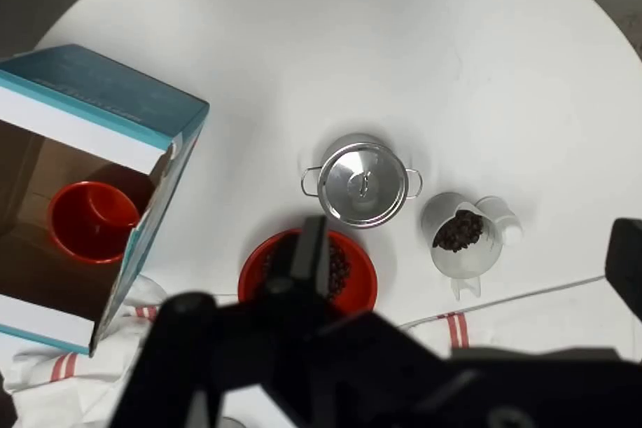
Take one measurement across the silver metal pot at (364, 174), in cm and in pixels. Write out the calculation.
Actual span ≈ 9.7 cm
Edge pixels: (332, 216), (390, 150)
Span in pixels = √((390 - 332)² + (216 - 150)²) = 88 px
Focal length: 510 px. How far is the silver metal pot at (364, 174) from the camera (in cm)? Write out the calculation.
Depth = focal length · actual span / span in pixels = 510 · 9.7 / 88 = 56.2 cm
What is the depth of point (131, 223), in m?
0.599
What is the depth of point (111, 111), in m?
0.421
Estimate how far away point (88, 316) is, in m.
0.497
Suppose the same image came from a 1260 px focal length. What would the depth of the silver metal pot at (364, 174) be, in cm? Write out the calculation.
Depth = focal length · actual span / span in pixels = 1260 · 9.7 / 88 = 138.9 cm
